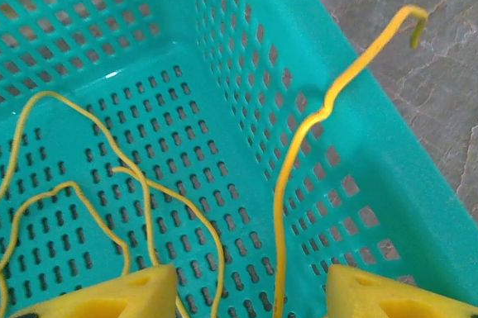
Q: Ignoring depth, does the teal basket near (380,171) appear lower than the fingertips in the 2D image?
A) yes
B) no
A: B) no
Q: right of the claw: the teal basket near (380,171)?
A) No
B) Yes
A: B) Yes
